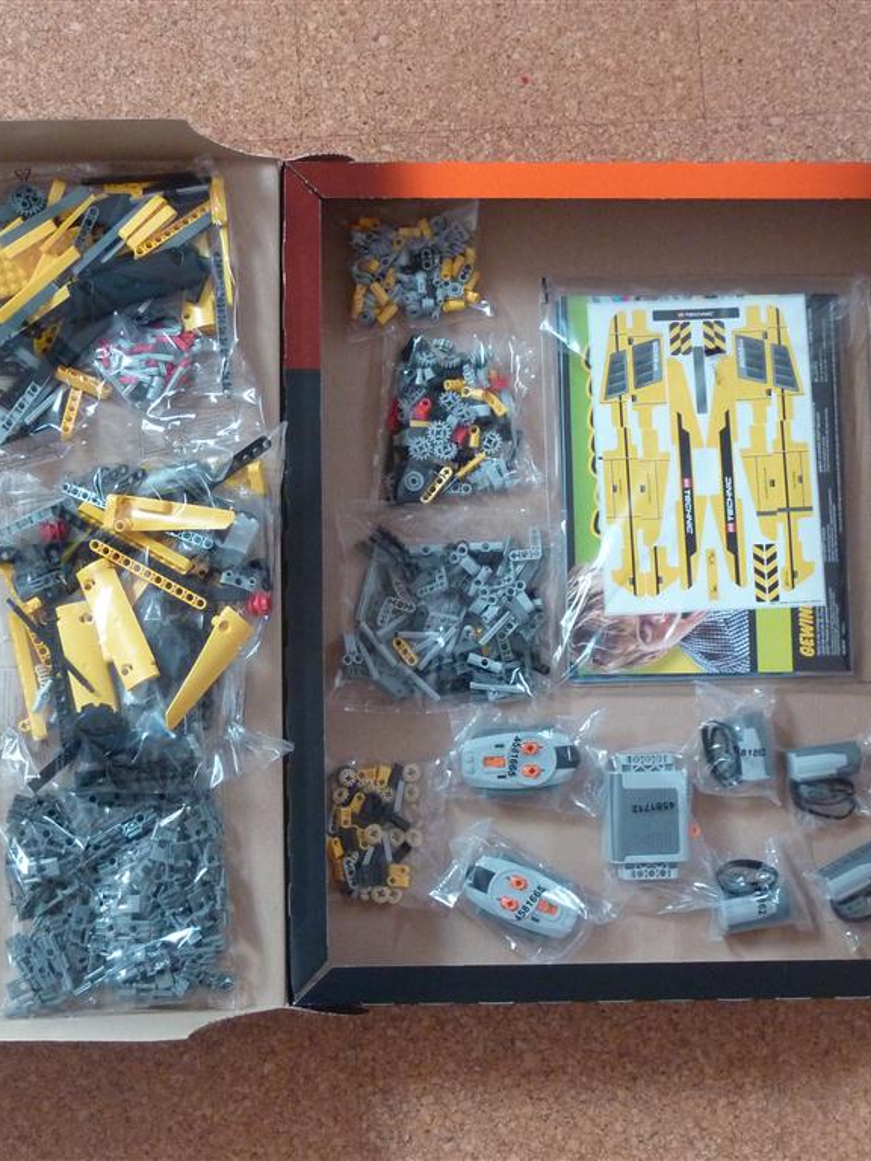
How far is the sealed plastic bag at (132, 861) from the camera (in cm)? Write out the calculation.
Opposite edges: (109, 710), (109, 1007)
True size ≈ 19.8 cm
Size in pixels = 1007 − 710 = 297 px
Focal length ≈ 1790 px
Distance from the camera = focal length × true size ÷ size in pixels = 1790 × 19.8 ÷ 297 = 119.3 cm
